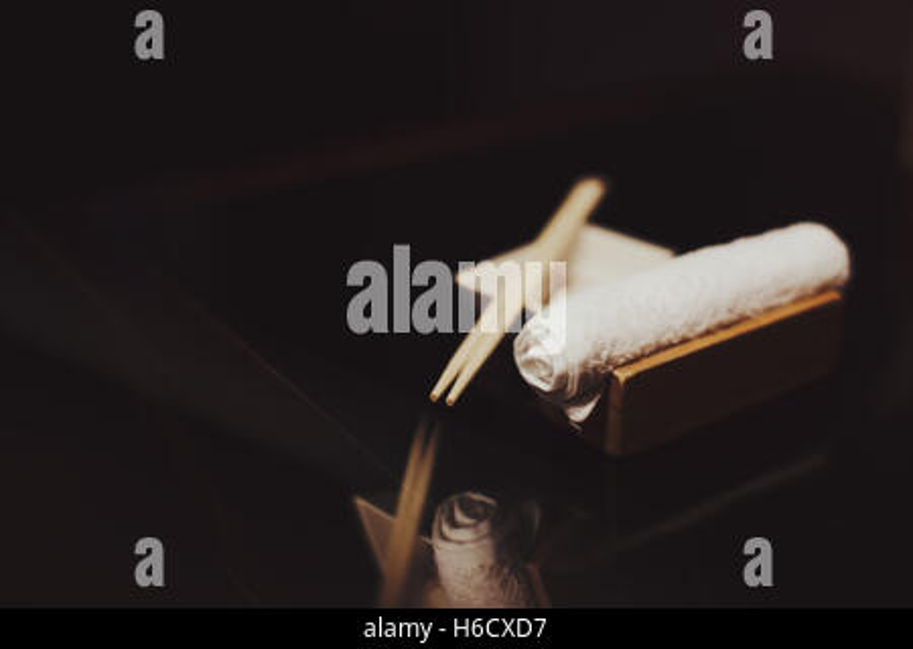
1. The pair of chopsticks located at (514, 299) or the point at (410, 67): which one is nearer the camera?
pair of chopsticks located at (514, 299)
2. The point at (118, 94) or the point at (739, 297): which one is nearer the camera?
point at (739, 297)
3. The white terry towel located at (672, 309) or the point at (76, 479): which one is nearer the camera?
white terry towel located at (672, 309)
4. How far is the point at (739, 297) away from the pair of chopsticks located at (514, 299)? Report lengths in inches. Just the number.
4.9
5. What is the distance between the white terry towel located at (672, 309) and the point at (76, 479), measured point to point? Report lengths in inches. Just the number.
14.5
